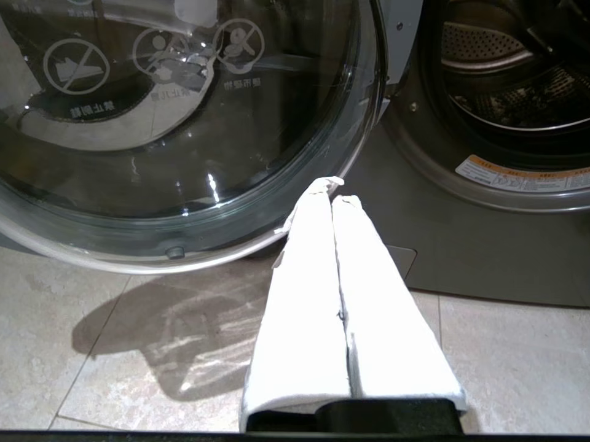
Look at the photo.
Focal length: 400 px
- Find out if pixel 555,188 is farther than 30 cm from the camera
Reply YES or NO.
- YES.
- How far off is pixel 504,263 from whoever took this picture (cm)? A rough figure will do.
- Approximately 75 cm.
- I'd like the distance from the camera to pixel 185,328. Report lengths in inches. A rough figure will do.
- Approximately 31 in.
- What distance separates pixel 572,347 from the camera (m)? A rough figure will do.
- Approximately 0.80 m.
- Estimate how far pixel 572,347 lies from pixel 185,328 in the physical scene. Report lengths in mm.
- Approximately 774 mm.
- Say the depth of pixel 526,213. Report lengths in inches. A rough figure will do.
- Approximately 26 in.
